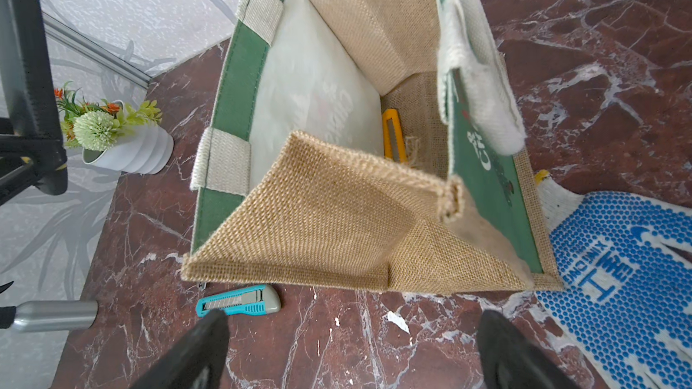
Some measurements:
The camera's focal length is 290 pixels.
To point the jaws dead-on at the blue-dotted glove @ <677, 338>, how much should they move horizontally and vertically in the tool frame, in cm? 23.8 centimeters to the right, 12.0 centimeters down.
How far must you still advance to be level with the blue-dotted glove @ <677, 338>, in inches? About 2.9 inches.
